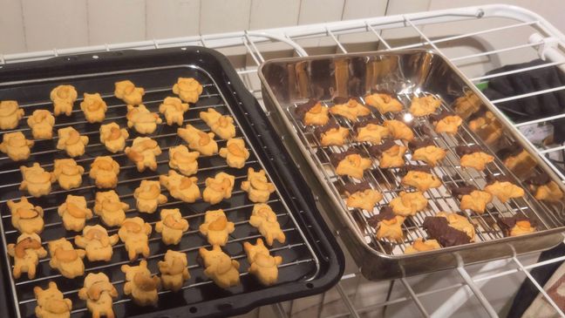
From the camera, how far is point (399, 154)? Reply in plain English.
114.2 centimetres or so.

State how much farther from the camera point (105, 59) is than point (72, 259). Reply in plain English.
Around 22.1 centimetres, I think.

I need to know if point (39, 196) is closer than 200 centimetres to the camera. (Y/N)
Y

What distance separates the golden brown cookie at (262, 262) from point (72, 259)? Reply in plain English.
They're about 17.9 centimetres apart.

